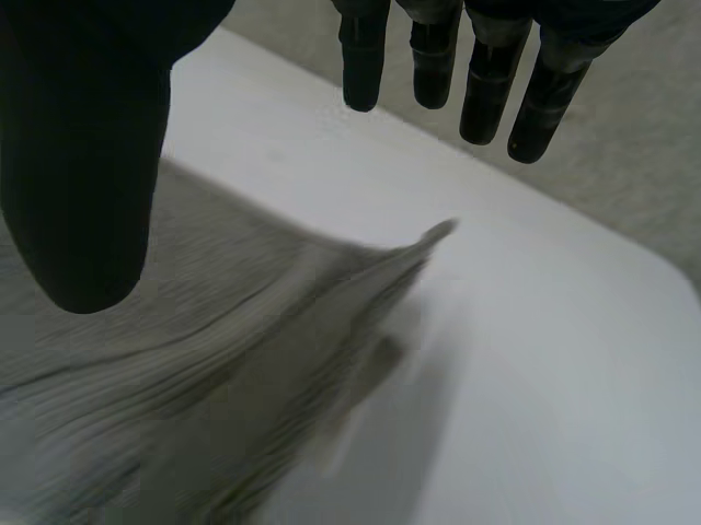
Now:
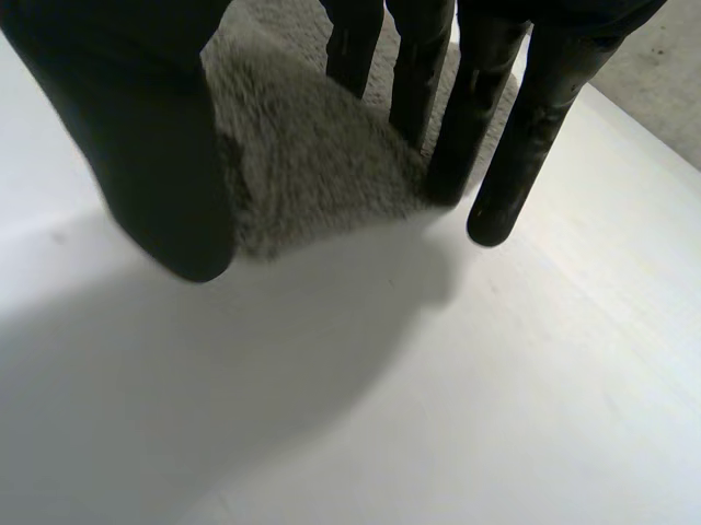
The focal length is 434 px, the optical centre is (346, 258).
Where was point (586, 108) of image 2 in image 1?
[374, 135]
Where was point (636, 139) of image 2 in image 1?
[427, 153]
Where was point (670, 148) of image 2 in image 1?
[465, 153]
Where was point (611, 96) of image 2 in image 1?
[405, 118]
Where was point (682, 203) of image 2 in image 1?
[472, 203]
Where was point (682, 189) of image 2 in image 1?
[473, 189]
